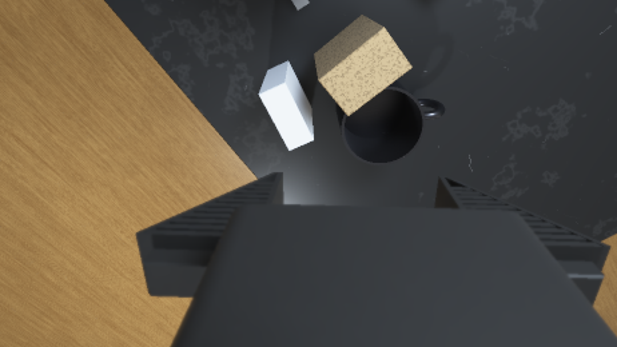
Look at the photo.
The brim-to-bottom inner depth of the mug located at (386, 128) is 7.1 cm.
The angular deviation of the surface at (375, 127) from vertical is 90°.
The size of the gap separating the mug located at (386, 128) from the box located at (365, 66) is 0.7 cm.
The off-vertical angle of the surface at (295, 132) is 90°.
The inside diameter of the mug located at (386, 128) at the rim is 8.5 cm.
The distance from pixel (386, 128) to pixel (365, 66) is 16.9 cm.
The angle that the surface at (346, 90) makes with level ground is 0°.
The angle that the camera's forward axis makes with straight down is 28°.
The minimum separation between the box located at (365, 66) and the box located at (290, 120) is 3.0 cm.
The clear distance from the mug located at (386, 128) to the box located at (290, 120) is 3.0 cm.
